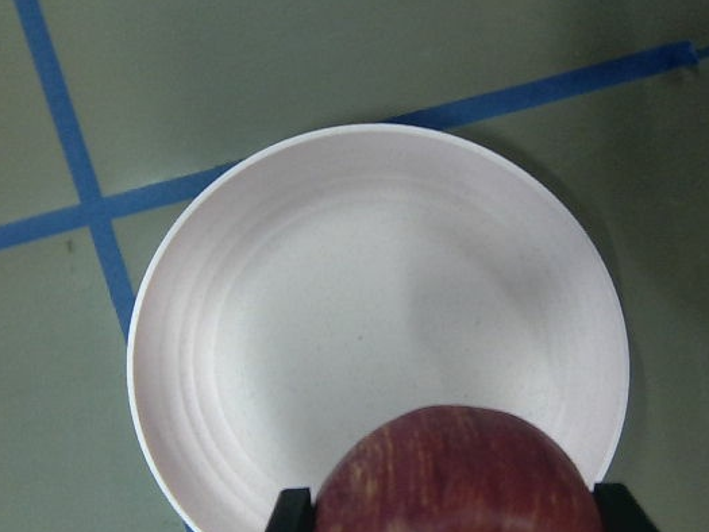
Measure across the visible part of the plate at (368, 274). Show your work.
Actual size ≈ 19.4 cm
Opposite edges: (128, 377), (607, 273)
Size in the image = √((607 − 128)² + (377 − 273)²) = 490 px
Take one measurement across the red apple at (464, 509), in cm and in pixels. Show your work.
Actual size ≈ 5.9 cm
Opposite edges: (316, 509), (596, 509)
Size in the image = 596 − 316 = 280 px
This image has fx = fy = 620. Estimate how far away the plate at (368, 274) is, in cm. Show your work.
Distance from the camera = focal length × actual size ÷ size in the image = 620 × 19.4 ÷ 490 = 24.5 cm
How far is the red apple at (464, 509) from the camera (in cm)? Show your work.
Distance from the camera = focal length × actual size ÷ size in the image = 620 × 5.9 ÷ 280 = 13.1 cm
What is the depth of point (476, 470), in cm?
12.6
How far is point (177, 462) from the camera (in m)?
0.265
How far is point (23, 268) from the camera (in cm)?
27.2
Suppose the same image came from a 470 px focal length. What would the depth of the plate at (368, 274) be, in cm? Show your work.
Distance from the camera = focal length × actual size ÷ size in the image = 470 × 19.4 ÷ 490 = 18.6 cm
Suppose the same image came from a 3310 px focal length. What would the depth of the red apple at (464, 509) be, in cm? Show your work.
Distance from the camera = focal length × actual size ÷ size in the image = 3310 × 5.9 ÷ 280 = 69.7 cm
